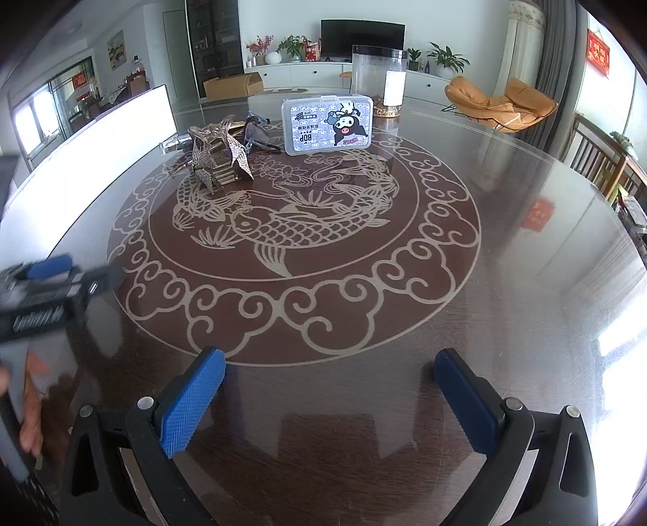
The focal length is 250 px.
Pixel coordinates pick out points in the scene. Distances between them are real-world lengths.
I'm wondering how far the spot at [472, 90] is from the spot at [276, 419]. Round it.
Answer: 228 cm
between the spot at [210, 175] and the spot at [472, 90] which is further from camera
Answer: The spot at [472, 90]
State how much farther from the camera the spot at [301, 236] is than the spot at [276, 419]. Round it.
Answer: 6 cm
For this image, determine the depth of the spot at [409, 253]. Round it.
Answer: 15 cm
